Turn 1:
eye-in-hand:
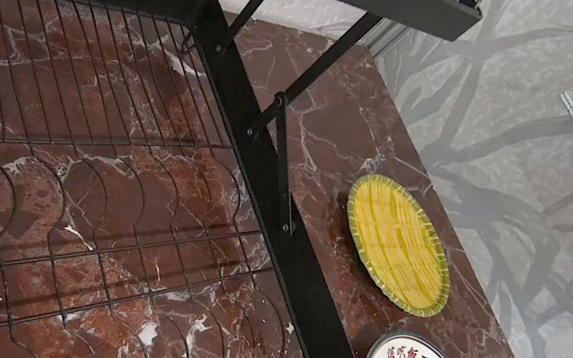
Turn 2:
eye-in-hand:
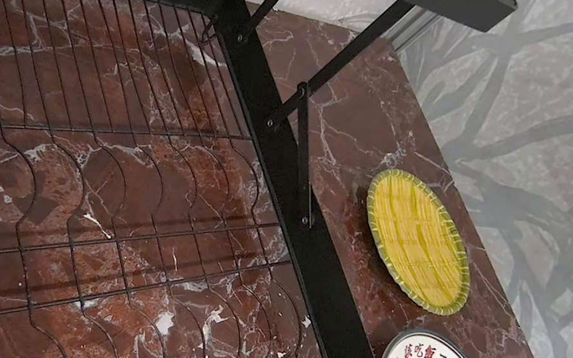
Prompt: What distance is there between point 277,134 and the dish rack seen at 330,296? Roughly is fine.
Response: 15 centimetres

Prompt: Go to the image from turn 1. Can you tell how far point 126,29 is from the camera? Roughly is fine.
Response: 47 centimetres

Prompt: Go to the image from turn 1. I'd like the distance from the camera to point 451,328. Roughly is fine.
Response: 62 centimetres

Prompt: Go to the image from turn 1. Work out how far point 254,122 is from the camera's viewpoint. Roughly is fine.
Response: 43 centimetres

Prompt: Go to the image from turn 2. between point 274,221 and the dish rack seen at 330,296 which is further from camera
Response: point 274,221

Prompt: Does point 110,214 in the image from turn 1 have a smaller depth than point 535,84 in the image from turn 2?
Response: yep

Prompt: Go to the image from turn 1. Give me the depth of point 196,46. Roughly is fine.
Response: 50 centimetres

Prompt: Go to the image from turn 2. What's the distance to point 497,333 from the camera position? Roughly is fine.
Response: 66 centimetres

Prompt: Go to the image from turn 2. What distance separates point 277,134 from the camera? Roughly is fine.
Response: 44 centimetres

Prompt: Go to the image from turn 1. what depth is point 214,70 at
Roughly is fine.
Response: 48 centimetres

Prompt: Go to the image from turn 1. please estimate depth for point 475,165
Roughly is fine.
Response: 80 centimetres

